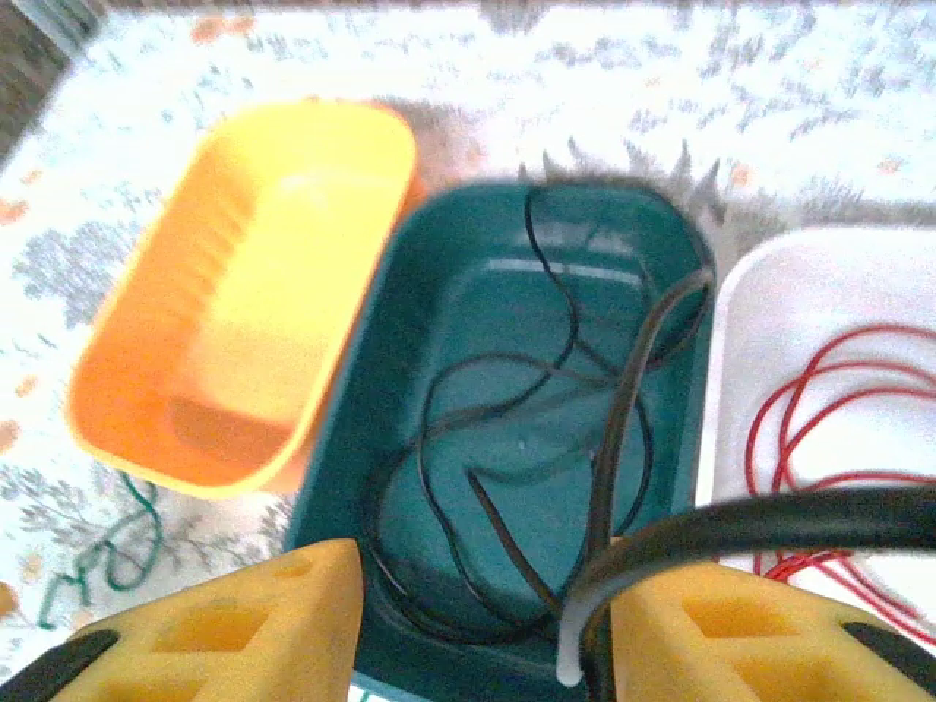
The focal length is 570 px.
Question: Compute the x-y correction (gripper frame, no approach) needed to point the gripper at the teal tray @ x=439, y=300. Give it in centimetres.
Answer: left: 1.9 cm, down: 4.8 cm

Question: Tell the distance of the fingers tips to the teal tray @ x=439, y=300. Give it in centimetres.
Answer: approx. 26.3 cm

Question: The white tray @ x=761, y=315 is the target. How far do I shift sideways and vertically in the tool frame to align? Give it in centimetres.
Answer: right: 15.0 cm, down: 3.6 cm

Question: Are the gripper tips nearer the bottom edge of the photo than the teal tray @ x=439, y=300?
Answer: yes

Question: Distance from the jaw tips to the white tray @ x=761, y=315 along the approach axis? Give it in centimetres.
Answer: approx. 20.3 cm

